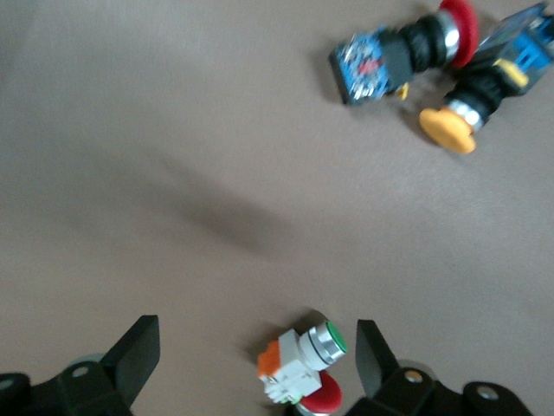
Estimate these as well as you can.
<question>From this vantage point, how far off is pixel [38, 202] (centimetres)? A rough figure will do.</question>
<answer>The camera is 22 centimetres from pixel [38, 202].</answer>
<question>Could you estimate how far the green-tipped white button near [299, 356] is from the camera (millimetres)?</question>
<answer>It's about 231 millimetres away.</answer>
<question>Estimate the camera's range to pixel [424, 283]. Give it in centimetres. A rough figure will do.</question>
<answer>That's 25 centimetres.</answer>
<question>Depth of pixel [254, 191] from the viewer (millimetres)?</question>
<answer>228 millimetres, roughly.</answer>
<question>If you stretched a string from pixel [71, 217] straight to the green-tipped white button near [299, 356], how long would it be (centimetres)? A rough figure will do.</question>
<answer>About 18 centimetres.</answer>
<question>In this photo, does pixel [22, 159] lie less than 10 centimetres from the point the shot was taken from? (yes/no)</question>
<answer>No</answer>
